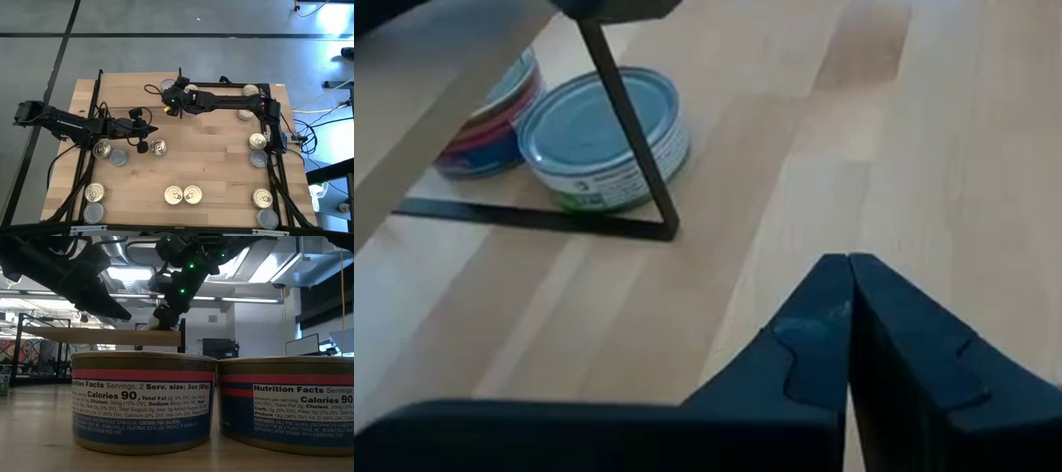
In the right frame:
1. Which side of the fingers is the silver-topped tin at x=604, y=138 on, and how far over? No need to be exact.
10cm to the left, roughly.
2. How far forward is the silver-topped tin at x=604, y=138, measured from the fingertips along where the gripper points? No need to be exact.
21cm forward.
